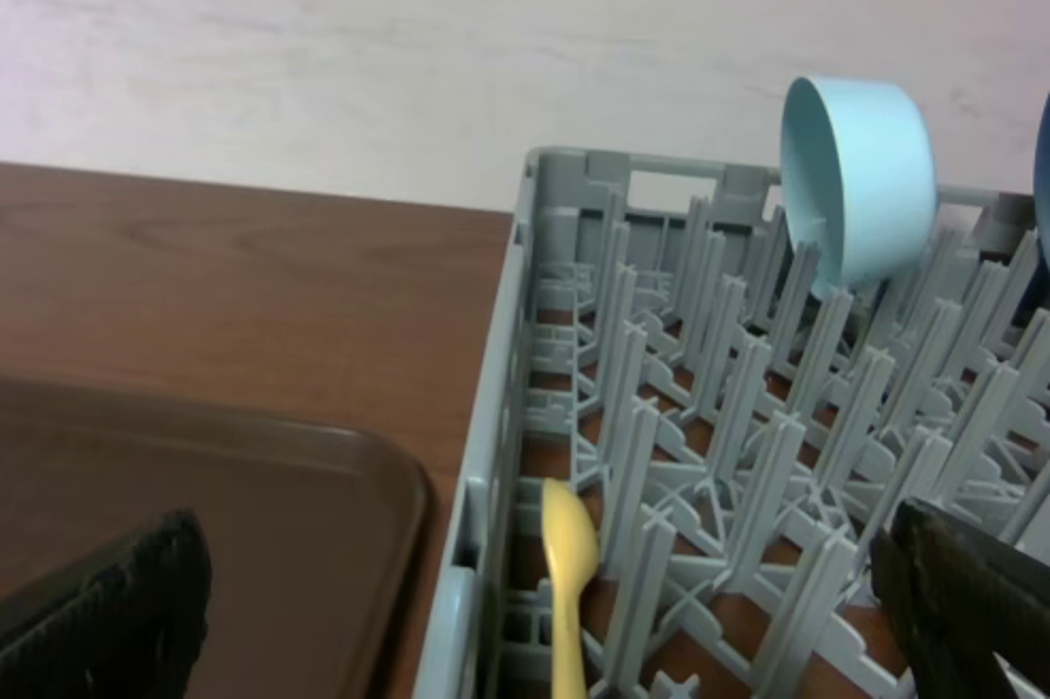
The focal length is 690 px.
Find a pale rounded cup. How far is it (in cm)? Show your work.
Pixel: (859, 169)
Edges: (859, 82), (859, 284)
Apparent size = 284 - 82 = 202 px
True size ≈ 9.6 cm
Distance = focal length × true size / apparent size = 690 × 9.6 / 202 = 32.8 cm
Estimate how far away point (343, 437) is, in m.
0.340
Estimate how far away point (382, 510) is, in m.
0.311
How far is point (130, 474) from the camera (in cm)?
31.8
